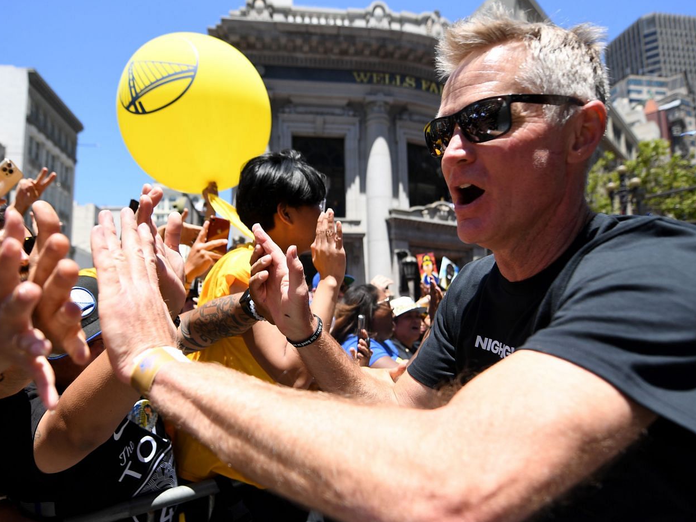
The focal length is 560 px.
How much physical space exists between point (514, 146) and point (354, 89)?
22.2 meters

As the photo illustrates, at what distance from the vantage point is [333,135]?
22562mm

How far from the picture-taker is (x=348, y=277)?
4233mm

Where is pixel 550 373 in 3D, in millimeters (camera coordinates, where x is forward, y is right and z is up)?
(1026, 363, -204)

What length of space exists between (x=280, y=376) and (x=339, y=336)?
1863 mm

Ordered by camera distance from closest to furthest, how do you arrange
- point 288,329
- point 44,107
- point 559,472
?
point 559,472
point 288,329
point 44,107

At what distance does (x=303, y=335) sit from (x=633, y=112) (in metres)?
77.8

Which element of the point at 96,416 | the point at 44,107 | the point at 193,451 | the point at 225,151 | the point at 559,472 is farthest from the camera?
the point at 44,107

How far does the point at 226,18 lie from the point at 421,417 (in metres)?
23.1

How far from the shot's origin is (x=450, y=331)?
199cm

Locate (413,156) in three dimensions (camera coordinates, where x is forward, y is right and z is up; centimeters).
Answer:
(2380, 266, 433)

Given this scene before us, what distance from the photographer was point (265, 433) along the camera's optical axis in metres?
1.08

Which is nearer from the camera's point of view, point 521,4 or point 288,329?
point 288,329

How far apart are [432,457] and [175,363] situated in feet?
1.95

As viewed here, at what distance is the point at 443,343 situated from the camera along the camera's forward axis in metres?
1.99

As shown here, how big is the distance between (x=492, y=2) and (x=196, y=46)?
239 centimetres

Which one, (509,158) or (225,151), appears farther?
(225,151)

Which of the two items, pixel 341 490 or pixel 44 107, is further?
pixel 44 107

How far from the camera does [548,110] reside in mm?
1639

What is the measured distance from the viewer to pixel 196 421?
1.16 metres

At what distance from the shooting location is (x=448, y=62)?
1934 millimetres

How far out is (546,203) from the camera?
1.61 meters

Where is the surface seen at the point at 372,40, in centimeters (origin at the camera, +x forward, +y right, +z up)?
(2257, 89, 864)
